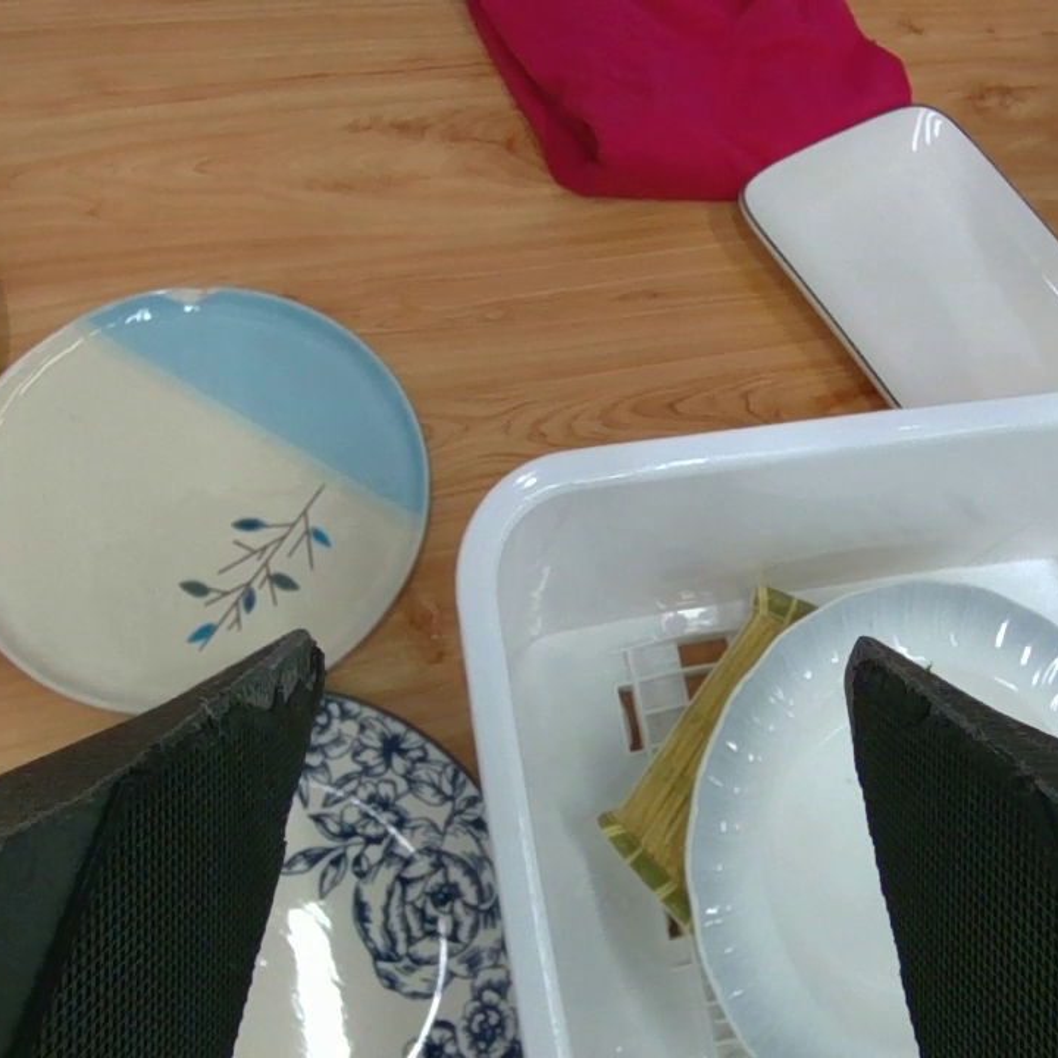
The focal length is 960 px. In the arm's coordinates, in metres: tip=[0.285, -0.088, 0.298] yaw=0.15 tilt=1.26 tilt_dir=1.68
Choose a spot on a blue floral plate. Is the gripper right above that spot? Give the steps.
Blue floral plate: at (378, 974)
Going straight down, the gripper lands at: (521, 770)
Gap right in the image ≈ -0.044 m
Gap up in the image ≈ -0.060 m
Image right, in the arm's axes = (cos(yaw), sin(yaw)) = (cos(0.15), sin(0.15)) = (0.989, 0.149)
Image up, in the arm's axes = (-sin(yaw), cos(yaw)) = (-0.149, 0.989)
Move = gap right * image right + gap up * image up = -0.044 * (0.989, 0.149) + (-0.060) * (-0.149, 0.989) = (-0.035, -0.066) m
Target = tip + move = (0.285, -0.088) + (-0.035, -0.066) = (0.250, -0.154) m
Distance to move = sqrt((-0.035)^2 + (-0.066)^2) = 0.075 m
Lined up (within 0.02 m)? 0.075 >= 0.02, so no
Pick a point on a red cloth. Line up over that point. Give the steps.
Red cloth: at (672, 90)
Going straight down, the gripper lands at: (521, 770)
Gap right in the image ≈ 0.075 m
Gap up in the image ≈ 0.372 m
Image right, in the arm's axes = (cos(yaw), sin(yaw)) = (cos(0.15), sin(0.15)) = (0.989, 0.149)
Image up, in the arm's axes = (-sin(yaw), cos(yaw)) = (-0.149, 0.989)
Move = gap right * image right + gap up * image up = 0.075 * (0.989, 0.149) + 0.372 * (-0.149, 0.989) = (0.019, 0.379) m
Target = tip + move = (0.285, -0.088) + (0.019, 0.379) = (0.304, 0.291) m
Distance to move = sqrt(0.019^2 + 0.379^2) = 0.379 m
Lined up to begin with (within 0.02 m)? 0.379 >= 0.02, so no
